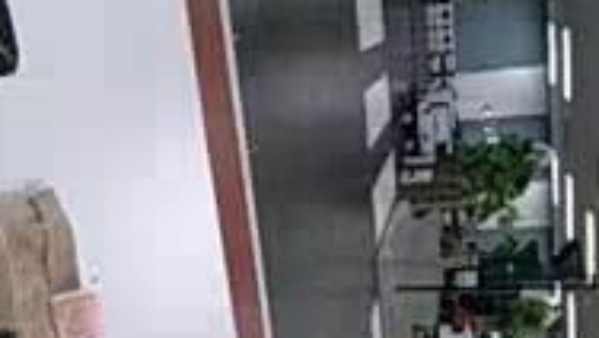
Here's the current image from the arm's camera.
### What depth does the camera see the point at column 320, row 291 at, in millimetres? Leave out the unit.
4405

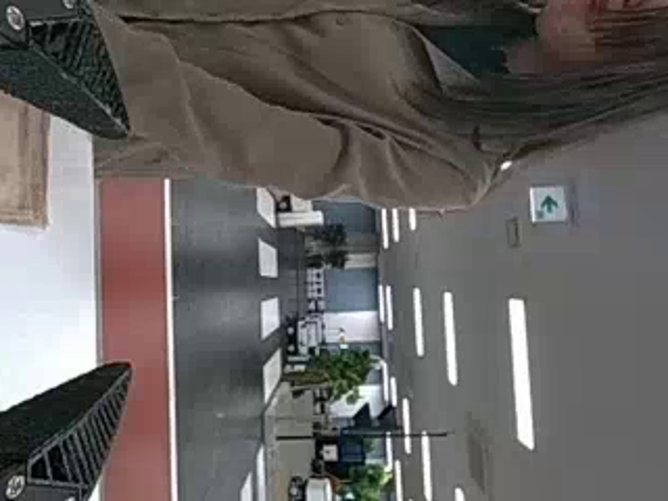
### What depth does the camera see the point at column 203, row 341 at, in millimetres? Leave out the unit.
3764

